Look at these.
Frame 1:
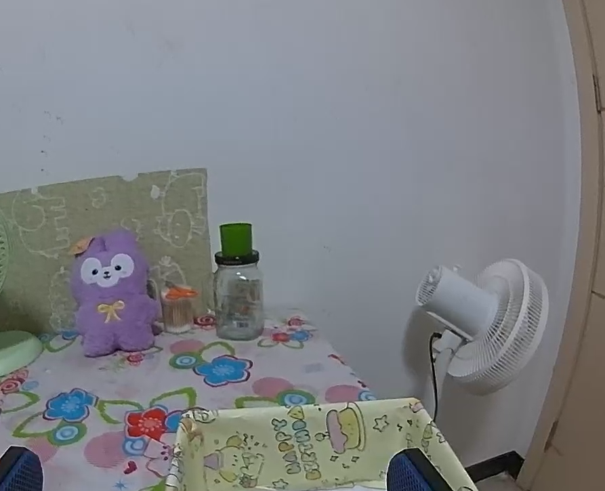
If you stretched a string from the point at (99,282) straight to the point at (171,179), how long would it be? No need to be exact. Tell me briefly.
About 23cm, straight-line.
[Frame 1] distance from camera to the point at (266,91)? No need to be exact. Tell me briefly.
Depth: 76cm.
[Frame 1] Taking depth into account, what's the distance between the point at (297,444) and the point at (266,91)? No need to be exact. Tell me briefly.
Roughly 64cm.
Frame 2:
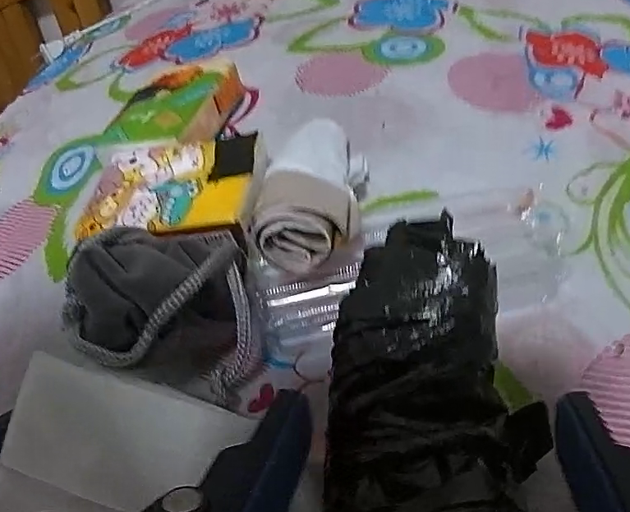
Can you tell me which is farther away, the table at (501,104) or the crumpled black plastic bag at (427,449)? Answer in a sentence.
My answer is the table.
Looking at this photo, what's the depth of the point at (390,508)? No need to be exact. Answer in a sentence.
The depth is 9cm.
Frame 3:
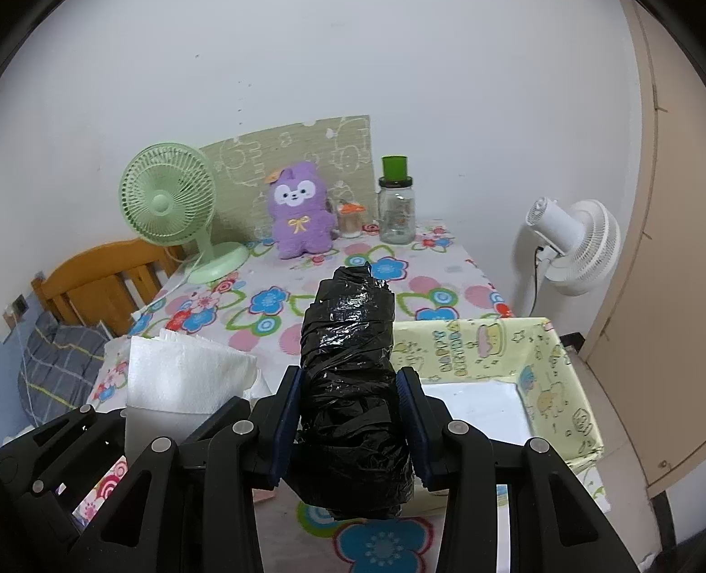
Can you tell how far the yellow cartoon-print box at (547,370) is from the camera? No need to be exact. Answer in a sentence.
That's 20cm.
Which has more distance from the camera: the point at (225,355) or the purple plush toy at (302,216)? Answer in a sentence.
The purple plush toy at (302,216), it's more distant.
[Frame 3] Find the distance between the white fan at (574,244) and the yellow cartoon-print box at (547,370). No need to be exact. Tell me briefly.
Approximately 56cm.
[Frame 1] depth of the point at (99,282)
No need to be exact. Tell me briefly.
61cm, roughly.
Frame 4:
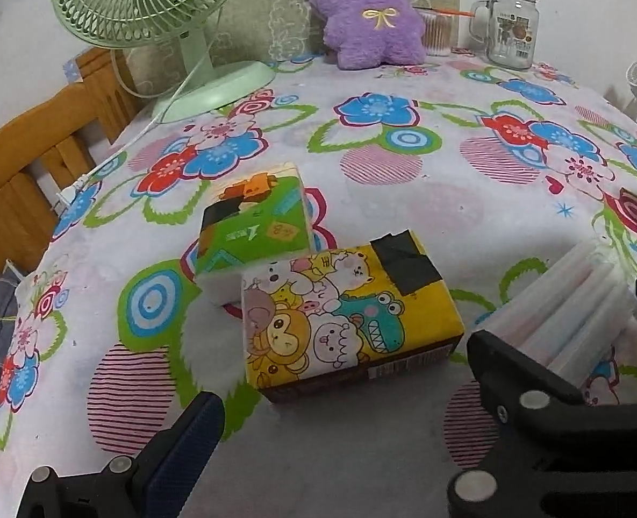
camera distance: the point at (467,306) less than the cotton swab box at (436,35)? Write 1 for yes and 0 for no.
1
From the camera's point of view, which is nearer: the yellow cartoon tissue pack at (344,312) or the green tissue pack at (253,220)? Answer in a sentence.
The yellow cartoon tissue pack is nearer.
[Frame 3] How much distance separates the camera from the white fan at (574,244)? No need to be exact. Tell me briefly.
Depth: 55cm.
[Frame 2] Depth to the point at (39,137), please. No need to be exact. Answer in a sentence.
That's 30cm.
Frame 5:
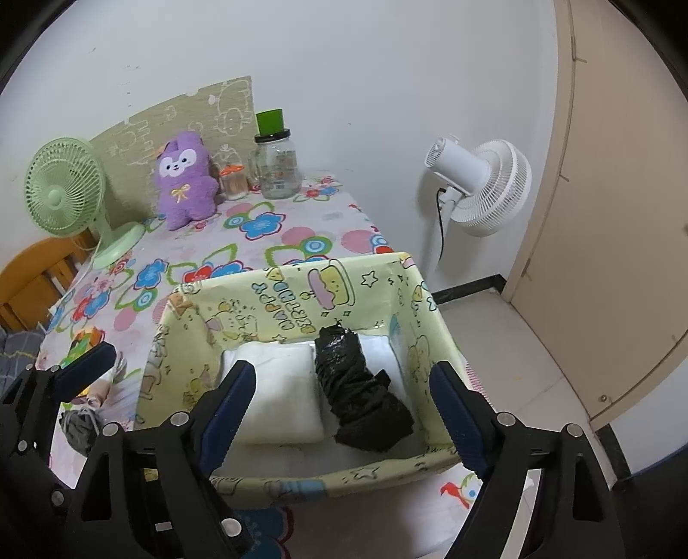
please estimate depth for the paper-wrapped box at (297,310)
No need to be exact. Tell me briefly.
Looks like 22cm.
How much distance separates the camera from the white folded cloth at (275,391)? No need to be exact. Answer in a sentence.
The white folded cloth at (275,391) sits about 19cm away.
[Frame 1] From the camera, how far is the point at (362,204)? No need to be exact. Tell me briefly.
85cm, roughly.
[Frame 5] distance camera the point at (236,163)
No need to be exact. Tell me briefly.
Around 55cm.
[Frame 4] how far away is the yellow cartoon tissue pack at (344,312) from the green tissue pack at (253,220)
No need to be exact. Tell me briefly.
Looks like 6cm.
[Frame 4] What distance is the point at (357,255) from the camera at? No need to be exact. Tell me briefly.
Looks like 13cm.
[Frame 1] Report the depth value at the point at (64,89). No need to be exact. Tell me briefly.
Maybe 63cm.
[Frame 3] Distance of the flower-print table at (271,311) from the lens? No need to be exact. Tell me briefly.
Approximately 44cm.
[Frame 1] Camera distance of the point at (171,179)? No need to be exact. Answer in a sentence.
I'd say 72cm.
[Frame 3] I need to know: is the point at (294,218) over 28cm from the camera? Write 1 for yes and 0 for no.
1
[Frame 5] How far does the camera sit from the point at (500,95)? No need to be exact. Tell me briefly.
55cm.
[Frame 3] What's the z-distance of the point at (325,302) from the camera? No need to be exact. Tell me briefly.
About 12cm from the camera.
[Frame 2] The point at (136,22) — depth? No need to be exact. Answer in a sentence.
I'd say 41cm.
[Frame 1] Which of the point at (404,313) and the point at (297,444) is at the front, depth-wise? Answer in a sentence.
That's the point at (297,444).
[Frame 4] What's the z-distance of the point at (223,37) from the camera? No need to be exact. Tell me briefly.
Roughly 43cm.
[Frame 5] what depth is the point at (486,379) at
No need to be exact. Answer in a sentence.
It's 95cm away.
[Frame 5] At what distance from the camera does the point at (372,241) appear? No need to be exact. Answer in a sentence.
The camera is 38cm from the point at (372,241).
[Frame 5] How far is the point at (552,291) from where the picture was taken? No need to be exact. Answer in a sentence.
It's 88cm away.
